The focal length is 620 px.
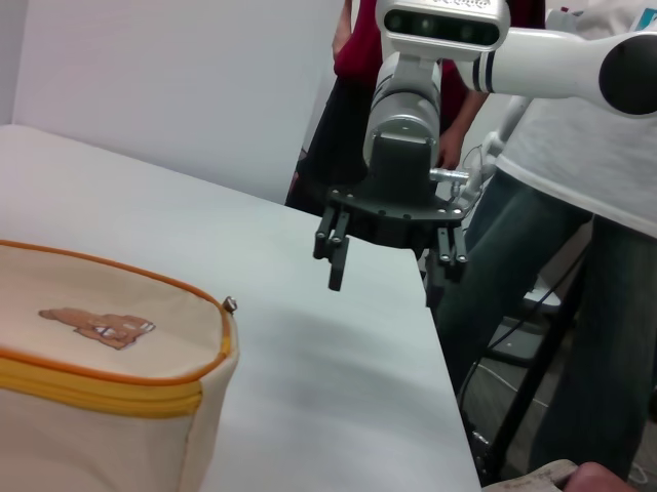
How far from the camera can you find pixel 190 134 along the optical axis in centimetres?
90.8

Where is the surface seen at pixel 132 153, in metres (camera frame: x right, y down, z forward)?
(-0.273, -0.139, 0.911)

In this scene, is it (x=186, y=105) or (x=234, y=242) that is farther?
(x=186, y=105)

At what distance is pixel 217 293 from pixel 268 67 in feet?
1.36

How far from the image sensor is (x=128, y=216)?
704mm

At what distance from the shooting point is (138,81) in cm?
88.1

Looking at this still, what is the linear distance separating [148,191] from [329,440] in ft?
1.53

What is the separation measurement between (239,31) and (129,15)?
0.15 m

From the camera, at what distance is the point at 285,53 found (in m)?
0.88

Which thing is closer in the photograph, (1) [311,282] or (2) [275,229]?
(1) [311,282]

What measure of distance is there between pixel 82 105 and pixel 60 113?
3.5 centimetres

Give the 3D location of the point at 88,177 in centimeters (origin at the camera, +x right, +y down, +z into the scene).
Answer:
(-28.6, -8.8, 77.6)

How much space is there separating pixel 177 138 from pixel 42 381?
0.68 m

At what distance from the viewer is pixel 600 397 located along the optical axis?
1.21m

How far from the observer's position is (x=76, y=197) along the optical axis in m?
0.71

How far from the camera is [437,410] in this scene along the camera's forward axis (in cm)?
52.4

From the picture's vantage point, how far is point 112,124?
0.90 metres

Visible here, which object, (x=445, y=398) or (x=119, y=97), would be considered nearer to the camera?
(x=445, y=398)

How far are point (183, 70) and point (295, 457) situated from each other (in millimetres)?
629

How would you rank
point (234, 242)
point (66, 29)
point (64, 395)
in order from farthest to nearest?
point (66, 29), point (234, 242), point (64, 395)

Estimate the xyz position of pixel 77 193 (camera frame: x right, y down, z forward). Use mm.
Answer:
(-280, -64, 723)

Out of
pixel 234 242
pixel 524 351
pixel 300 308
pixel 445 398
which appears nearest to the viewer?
pixel 445 398

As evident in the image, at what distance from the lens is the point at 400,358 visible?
1.934 ft
